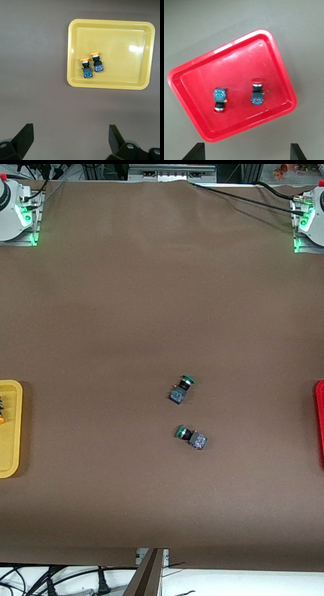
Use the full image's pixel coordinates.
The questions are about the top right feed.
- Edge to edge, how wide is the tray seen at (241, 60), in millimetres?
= 332
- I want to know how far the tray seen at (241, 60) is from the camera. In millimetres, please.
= 440
